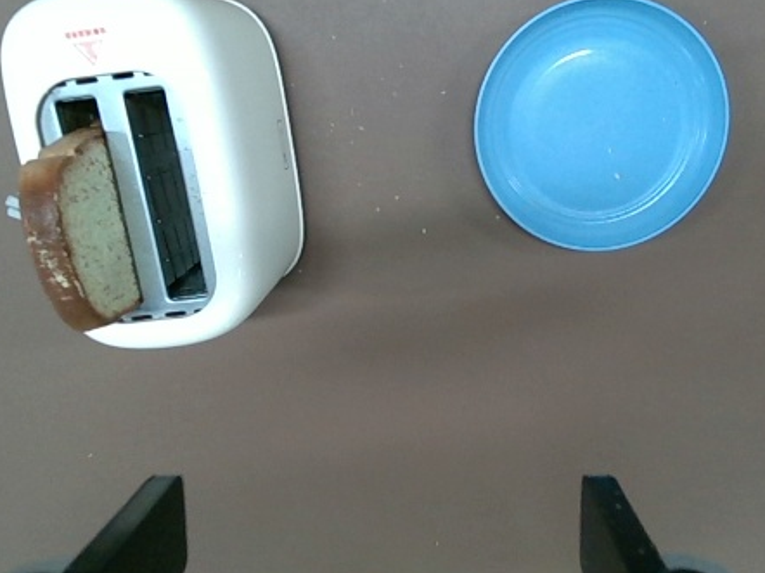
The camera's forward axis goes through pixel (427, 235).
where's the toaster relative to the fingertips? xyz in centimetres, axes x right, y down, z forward (-13.6, -15.8, 21.9)
